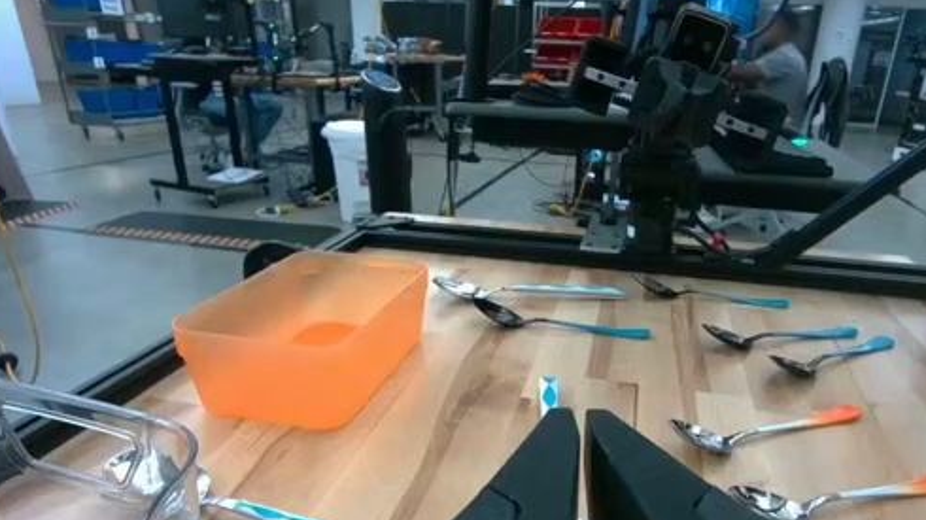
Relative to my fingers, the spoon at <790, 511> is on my right.
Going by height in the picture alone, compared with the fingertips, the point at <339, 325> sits higher.
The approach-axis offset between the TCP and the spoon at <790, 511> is 18.5cm.
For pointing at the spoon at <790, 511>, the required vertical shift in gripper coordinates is down.
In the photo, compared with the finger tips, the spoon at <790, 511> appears lower.
